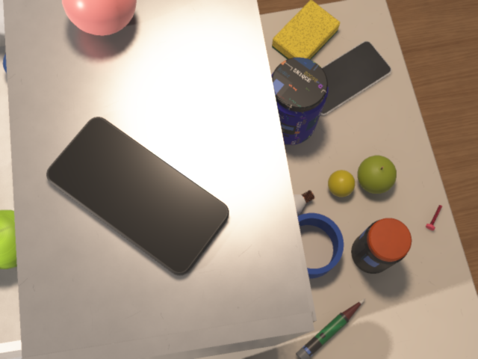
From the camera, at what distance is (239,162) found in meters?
0.550

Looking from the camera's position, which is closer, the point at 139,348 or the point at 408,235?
the point at 139,348

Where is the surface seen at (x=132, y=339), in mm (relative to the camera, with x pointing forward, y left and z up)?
(504, 87, -131)

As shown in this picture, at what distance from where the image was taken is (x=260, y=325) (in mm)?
508

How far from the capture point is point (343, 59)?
3.427 feet

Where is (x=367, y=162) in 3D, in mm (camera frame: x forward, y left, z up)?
(950, -199, 26)

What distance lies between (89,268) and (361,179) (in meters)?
0.543

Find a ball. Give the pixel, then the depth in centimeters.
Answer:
[341,183], 94.5 centimeters

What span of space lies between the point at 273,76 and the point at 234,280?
432mm

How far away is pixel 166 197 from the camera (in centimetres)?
53.0

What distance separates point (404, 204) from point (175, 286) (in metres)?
0.565

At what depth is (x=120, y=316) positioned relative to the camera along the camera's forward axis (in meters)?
0.509

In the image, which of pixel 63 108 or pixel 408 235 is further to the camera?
pixel 408 235

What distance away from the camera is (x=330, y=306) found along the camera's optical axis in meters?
0.932

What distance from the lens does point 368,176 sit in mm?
942

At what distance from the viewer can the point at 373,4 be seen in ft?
3.563

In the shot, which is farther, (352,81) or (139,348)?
(352,81)

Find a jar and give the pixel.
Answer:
(381, 245)

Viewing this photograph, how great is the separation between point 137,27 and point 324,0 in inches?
58.50
